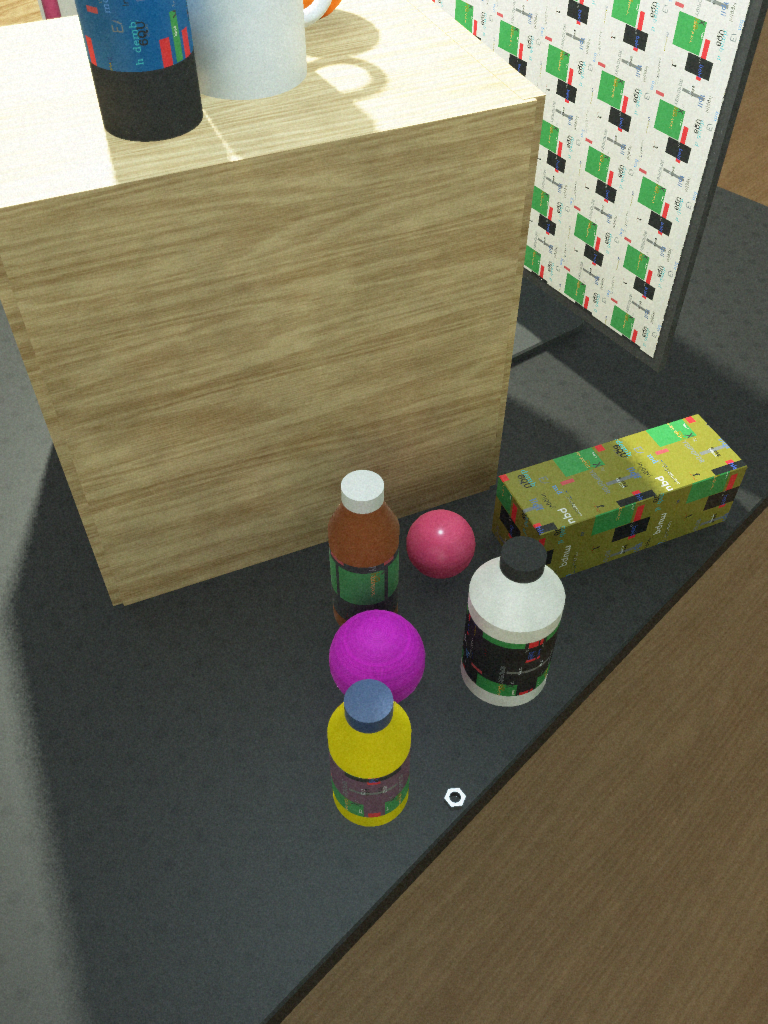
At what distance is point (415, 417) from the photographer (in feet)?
2.42

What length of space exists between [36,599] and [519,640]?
39.9 cm

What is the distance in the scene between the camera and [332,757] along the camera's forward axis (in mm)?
588

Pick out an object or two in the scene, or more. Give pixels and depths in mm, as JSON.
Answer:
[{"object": "bottle", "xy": [363, 548], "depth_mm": 660}]

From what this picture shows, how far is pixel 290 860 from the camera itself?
2.028 feet

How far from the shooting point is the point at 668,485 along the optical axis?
751mm

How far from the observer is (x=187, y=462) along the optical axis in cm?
67.5

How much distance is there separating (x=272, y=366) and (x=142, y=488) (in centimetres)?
13.3

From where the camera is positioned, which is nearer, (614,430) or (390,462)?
(390,462)

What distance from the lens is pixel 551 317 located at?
99.9 cm

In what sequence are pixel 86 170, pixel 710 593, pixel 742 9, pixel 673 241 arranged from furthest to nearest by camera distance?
pixel 710 593
pixel 673 241
pixel 742 9
pixel 86 170

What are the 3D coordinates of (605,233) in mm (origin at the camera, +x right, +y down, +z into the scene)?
(192, -241, 804)

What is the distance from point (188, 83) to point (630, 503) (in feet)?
1.44

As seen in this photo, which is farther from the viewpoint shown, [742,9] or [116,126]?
[742,9]

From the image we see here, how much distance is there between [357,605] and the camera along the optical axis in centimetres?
70.8

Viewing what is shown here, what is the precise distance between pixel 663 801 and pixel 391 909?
460 mm

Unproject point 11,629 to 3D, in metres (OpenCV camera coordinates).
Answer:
(-0.297, 0.094, 0.742)

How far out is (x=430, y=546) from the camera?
737 mm
